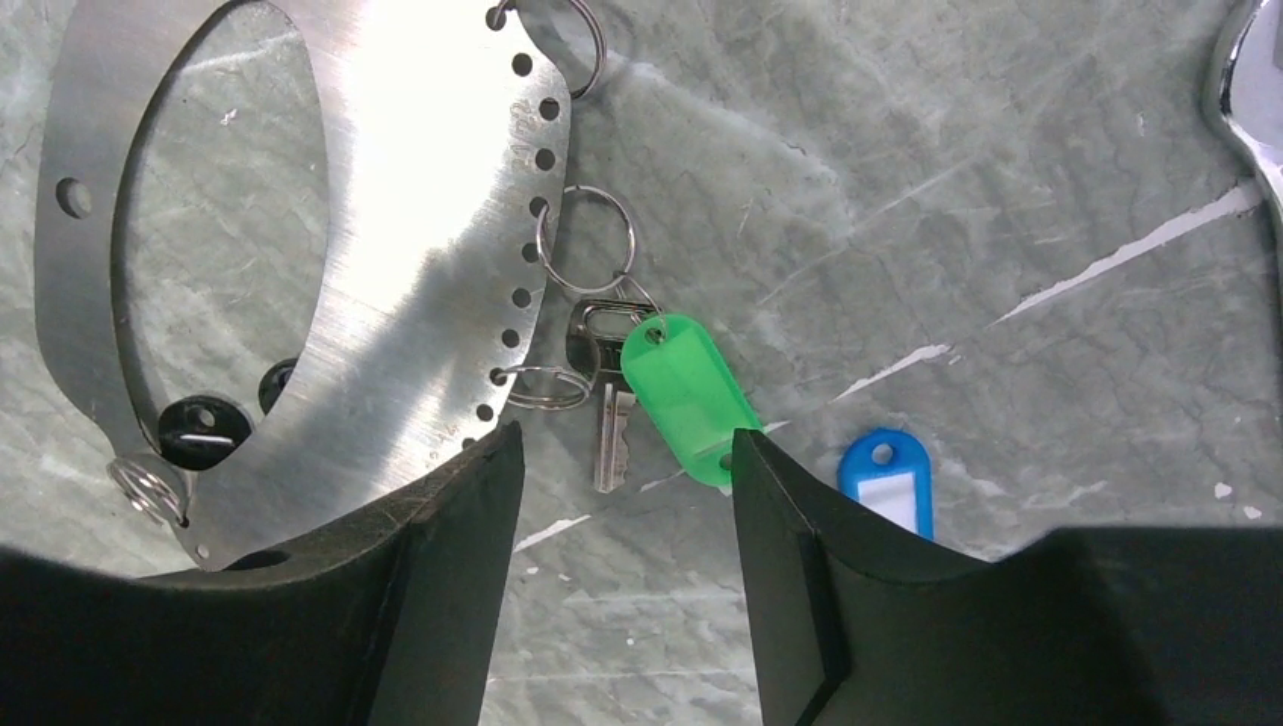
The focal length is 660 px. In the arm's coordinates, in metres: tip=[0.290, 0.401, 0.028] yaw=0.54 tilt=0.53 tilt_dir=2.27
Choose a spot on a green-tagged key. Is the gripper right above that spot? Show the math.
Green-tagged key: pixel (680, 377)
Where the gripper would land: (635, 415)
Gap right in the image ≈ 0.011 m
Gap up in the image ≈ 0.014 m
Image right, in the arm's axes = (cos(yaw), sin(yaw)) = (cos(0.54), sin(0.54)) = (0.858, 0.514)
Image up, in the arm's axes = (-sin(yaw), cos(yaw)) = (-0.514, 0.858)
Move = gap right * image right + gap up * image up = 0.011 * (0.858, 0.514) + 0.014 * (-0.514, 0.858) = (0.002, 0.018) m
Goal = tip + move = (0.290, 0.401) + (0.002, 0.018) = (0.292, 0.419) m
Length of the move = sqrt(0.002^2 + 0.018^2) = 0.018 m
Lined up (within 0.02 m)? 0.018 < 0.02, so yes
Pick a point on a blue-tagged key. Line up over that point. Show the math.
Blue-tagged key: pixel (884, 469)
Where the gripper would land: (635, 415)
Gap right in the image ≈ 0.061 m
Gap up in the image ≈ -0.011 m
Image right, in the arm's axes = (cos(yaw), sin(yaw)) = (cos(0.54), sin(0.54)) = (0.858, 0.514)
Image up, in the arm's axes = (-sin(yaw), cos(yaw)) = (-0.514, 0.858)
Move = gap right * image right + gap up * image up = 0.061 * (0.858, 0.514) + (-0.011) * (-0.514, 0.858) = (0.058, 0.022) m
Goal = tip + move = (0.290, 0.401) + (0.058, 0.022) = (0.348, 0.423) m
Length of the move = sqrt(0.058^2 + 0.022^2) = 0.062 m
Already lined up (within 0.02 m)? 0.062 >= 0.02, so no
